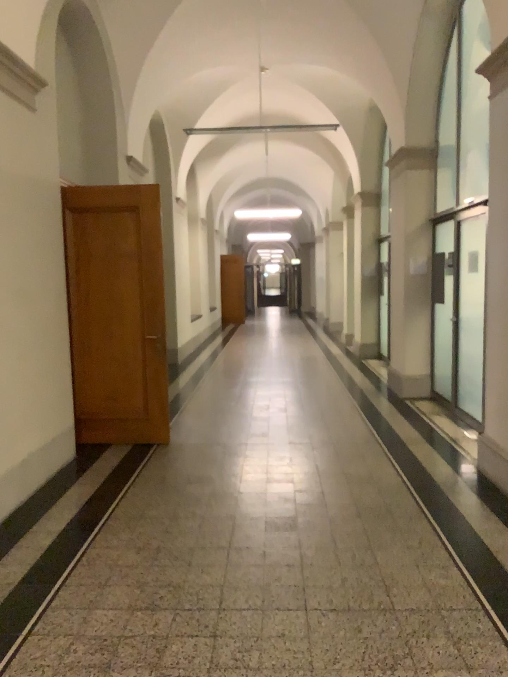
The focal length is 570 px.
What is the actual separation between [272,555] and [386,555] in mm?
616

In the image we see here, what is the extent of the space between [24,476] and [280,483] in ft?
5.87

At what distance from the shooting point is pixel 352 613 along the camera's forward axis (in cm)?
257

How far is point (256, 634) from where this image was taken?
2.44 metres

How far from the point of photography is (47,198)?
4445mm

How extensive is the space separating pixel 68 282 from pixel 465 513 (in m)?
3.52

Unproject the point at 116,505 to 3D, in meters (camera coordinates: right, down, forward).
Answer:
(-0.93, 1.13, 3.82)

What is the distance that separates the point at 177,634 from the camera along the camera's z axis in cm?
244

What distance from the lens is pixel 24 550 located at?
10.5 feet

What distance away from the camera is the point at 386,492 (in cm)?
396

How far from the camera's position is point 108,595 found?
2.75 m

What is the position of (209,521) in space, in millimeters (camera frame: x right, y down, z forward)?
(-287, 1149, 3537)

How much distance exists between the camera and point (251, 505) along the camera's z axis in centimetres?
377

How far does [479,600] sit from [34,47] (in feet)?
14.6

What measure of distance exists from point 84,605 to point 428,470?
9.01 feet

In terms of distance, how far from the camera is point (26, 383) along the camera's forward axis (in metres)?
4.00

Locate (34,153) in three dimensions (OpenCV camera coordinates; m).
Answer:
(-1.61, -1.34, 4.14)

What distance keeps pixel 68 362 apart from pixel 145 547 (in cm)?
212
